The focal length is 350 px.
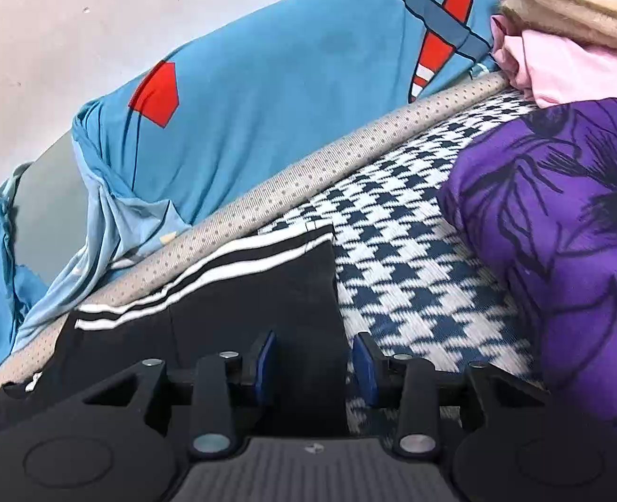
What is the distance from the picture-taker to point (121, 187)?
0.286 meters

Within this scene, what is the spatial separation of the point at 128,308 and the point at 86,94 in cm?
25.3

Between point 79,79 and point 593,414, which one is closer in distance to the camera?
point 593,414

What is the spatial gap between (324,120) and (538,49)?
22.0cm

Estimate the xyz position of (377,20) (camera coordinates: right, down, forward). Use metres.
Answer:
(0.069, -0.233, 0.296)

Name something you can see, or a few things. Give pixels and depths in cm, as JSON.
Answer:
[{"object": "purple cloth", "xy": [594, 237], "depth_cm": 9.2}]

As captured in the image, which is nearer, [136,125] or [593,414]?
[593,414]

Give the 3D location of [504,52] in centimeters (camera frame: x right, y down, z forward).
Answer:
(20.5, -21.0, 28.6)

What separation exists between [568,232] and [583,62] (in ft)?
0.766

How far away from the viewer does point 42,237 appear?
0.292 m

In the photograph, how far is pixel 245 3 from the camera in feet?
1.041

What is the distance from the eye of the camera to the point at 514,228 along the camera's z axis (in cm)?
11.8

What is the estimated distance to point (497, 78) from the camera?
30.9 cm

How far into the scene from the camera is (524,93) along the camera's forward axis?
10.40 inches

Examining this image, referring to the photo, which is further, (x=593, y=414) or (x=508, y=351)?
(x=508, y=351)

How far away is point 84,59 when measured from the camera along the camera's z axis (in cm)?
29.9

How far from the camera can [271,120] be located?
30.6 centimetres

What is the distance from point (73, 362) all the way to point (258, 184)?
0.228 meters
